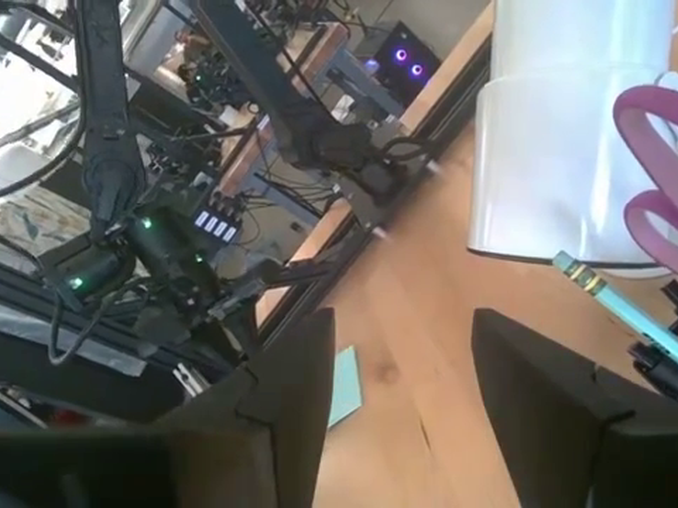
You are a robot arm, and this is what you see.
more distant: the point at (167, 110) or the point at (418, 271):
The point at (167, 110).
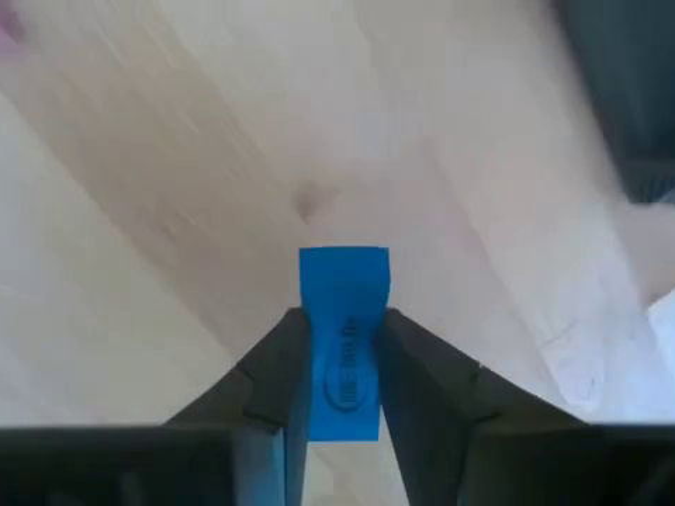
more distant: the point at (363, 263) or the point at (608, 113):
The point at (608, 113).
